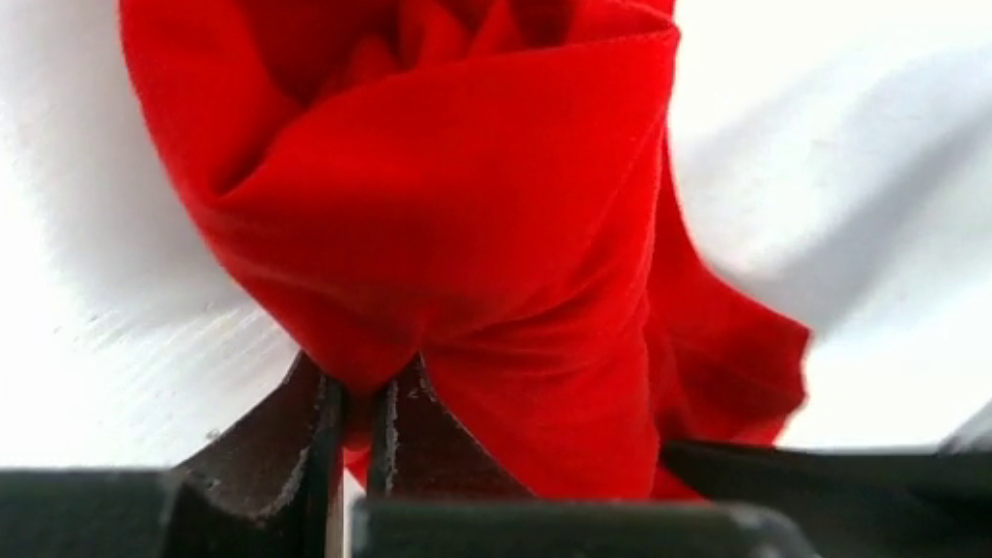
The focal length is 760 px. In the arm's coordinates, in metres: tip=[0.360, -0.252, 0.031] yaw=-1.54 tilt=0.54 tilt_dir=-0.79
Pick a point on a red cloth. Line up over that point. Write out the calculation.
Red cloth: at (398, 33)
Going straight down, the gripper lands at: (337, 293)
Error right in the picture ≈ 0.007 m
Error up in the picture ≈ 0.060 m
Picture right, in the arm's axes = (cos(yaw), sin(yaw)) = (cos(-1.54), sin(-1.54)) = (0.031, -1.000)
Picture up, in the arm's axes = (-sin(yaw), cos(yaw)) = (1.000, 0.031)
Move = error right * picture right + error up * picture up = 0.007 * (0.031, -1.000) + 0.060 * (1.000, 0.031) = (0.060, -0.005) m
Goal = tip + move = (0.360, -0.252) + (0.060, -0.005) = (0.420, -0.257) m
Length of the move = sqrt(0.060^2 + (-0.005)^2) = 0.060 m
Lined up already (within 0.02 m)? 0.060 >= 0.02, so no
